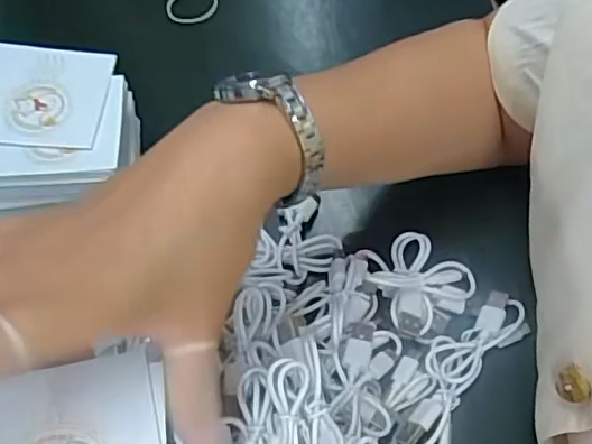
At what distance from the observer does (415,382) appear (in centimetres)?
34.9

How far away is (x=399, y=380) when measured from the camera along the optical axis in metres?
0.349

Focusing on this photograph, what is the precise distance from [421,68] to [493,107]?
5.3cm

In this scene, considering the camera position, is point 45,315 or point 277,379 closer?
point 45,315

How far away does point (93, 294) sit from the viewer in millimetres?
226

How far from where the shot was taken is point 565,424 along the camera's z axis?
26.9 centimetres

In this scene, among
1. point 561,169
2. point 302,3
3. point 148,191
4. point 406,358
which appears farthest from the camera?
point 302,3

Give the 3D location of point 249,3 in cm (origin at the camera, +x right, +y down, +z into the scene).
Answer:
(-3.4, -16.8, 51.1)

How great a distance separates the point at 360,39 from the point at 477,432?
0.308 metres

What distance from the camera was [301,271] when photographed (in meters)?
0.399

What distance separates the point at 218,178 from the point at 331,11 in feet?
0.986

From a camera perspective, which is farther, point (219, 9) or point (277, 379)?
point (219, 9)

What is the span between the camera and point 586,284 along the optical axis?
0.259m

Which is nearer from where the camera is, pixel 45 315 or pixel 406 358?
pixel 45 315

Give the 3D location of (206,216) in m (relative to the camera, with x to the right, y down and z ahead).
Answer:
(-0.032, -0.001, 0.242)

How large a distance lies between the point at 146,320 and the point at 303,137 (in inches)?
3.80

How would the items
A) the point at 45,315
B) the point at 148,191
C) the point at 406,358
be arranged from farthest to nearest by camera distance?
the point at 406,358 > the point at 148,191 > the point at 45,315

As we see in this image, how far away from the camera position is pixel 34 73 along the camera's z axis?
426mm

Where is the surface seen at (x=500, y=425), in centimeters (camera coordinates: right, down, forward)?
(11.5, 11.4, 34.0)

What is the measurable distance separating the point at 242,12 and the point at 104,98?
14.4 cm

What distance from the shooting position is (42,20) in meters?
0.638

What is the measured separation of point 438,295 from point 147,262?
0.627 ft

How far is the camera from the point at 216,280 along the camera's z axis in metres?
0.249
